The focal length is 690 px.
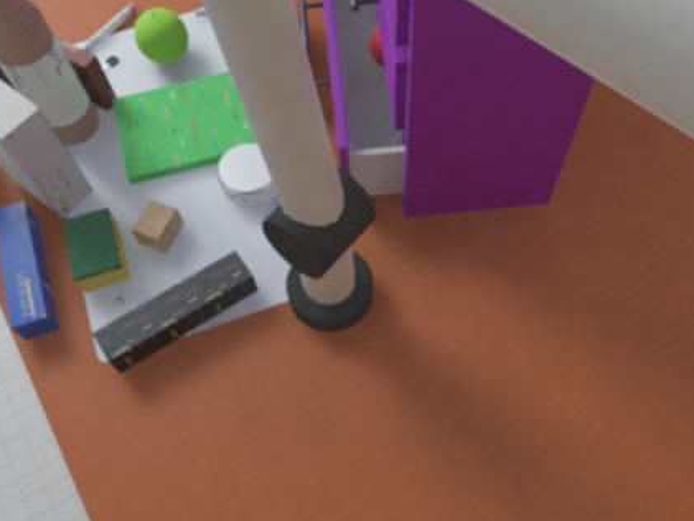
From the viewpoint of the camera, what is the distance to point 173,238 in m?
0.918

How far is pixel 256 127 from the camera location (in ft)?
1.913

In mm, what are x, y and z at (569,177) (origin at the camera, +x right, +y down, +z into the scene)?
(305, -114, 940)

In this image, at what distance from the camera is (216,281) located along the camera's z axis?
841mm

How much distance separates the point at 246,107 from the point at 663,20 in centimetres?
36.1

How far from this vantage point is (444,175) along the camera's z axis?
2.777ft

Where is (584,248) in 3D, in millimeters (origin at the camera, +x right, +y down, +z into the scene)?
(309, -16, 884)

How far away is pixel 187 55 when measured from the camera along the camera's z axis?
1.084 metres

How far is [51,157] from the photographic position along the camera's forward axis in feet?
2.880

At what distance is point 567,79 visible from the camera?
2.362ft

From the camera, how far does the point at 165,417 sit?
31.58 inches

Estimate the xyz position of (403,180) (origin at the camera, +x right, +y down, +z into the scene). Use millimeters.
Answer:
(73, -103, 897)

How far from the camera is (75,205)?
0.952 meters
